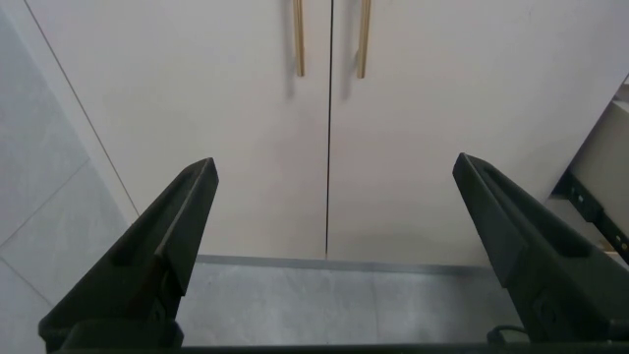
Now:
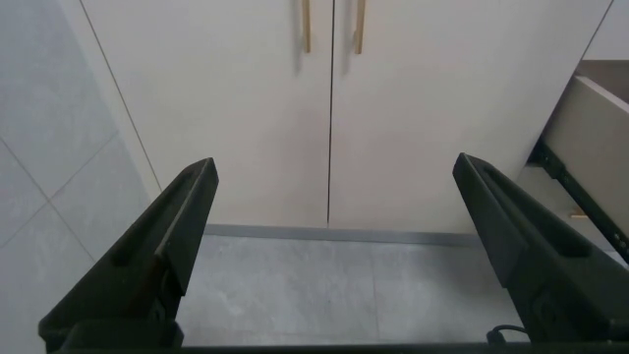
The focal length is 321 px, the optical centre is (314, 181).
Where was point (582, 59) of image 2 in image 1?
[623, 83]
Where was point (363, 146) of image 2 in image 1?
[365, 176]
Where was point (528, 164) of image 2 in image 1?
[554, 196]
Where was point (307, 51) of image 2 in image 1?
[300, 74]
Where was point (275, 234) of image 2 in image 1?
[270, 262]
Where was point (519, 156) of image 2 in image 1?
[544, 186]
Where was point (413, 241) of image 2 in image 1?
[420, 270]
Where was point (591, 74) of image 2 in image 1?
out of view
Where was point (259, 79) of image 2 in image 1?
[246, 103]
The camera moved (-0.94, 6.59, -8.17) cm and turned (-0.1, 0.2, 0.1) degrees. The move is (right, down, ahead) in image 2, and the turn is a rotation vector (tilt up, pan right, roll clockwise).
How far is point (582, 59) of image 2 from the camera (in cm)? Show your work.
Same point in image 1: (623, 83)
Lens distortion: too large to triangulate
Depth: about 54.5 cm
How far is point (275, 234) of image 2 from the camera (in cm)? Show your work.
Same point in image 1: (270, 262)
Lens distortion: small
Without the rotation = (270, 262) rotated by (0.1, -0.2, -0.1) degrees = (269, 262)
Disparity in y = 262 - 234 = 28 px
Pixels from centre = 262 - 181 = 81 px
Depth = (focal length * move down - pixels from centre * move ahead) / disparity = (321 * 6.59 - 81 * (-8.17)) / 28 = (2115.39 - (-661.77)) / 28 = 2777.16 / 28 = 99.2 cm
